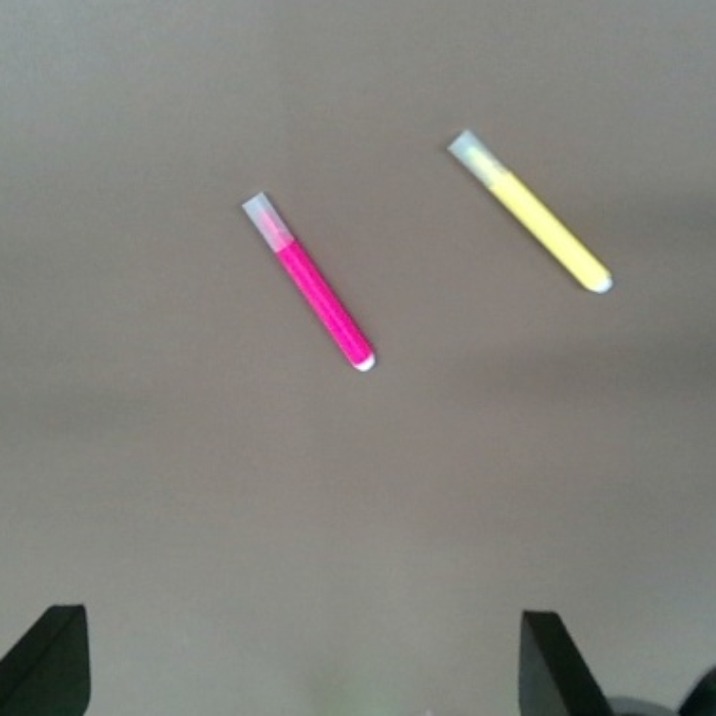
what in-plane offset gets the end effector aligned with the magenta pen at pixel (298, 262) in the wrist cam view Left 2.4cm; up 8.5cm
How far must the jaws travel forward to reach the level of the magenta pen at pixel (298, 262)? 31.0cm
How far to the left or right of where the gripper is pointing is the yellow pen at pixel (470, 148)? Right 7.9cm
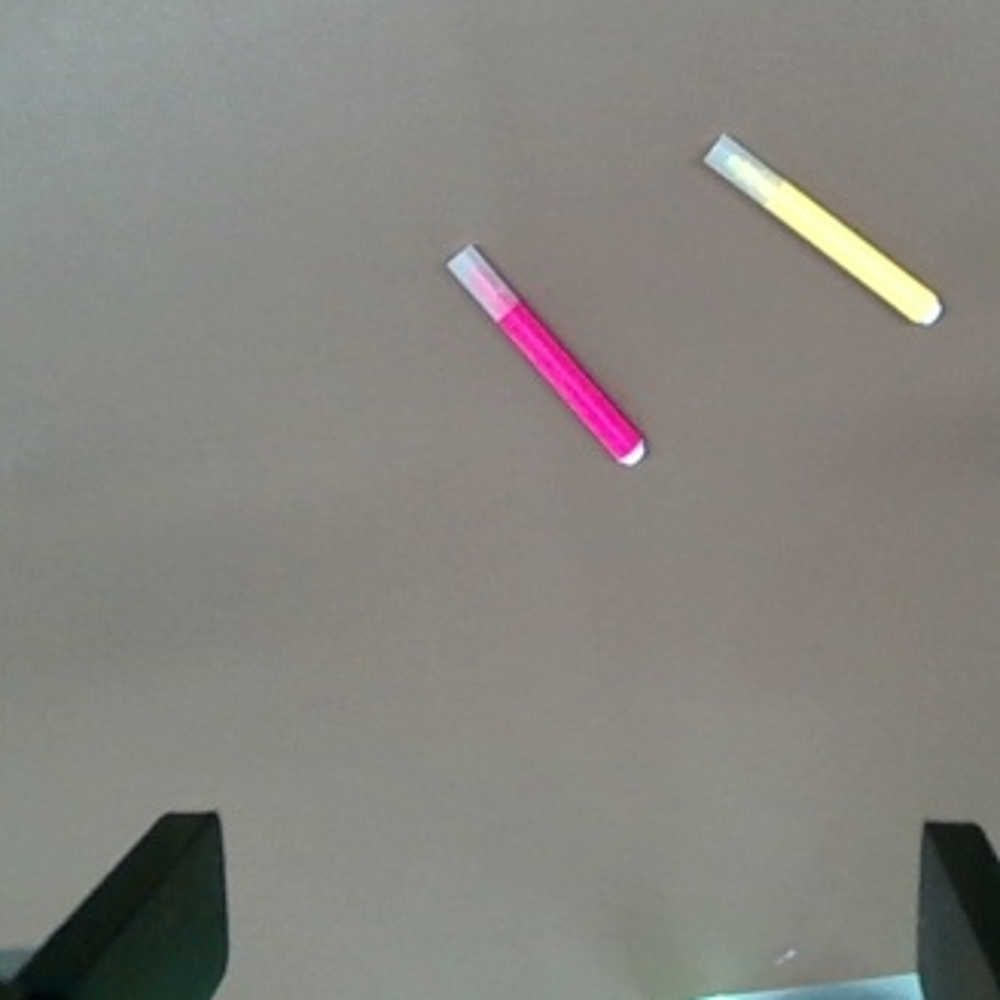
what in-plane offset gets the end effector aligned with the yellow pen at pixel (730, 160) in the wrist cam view Right 4.6cm; up 13.2cm
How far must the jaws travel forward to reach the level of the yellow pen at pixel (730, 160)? 39.0cm
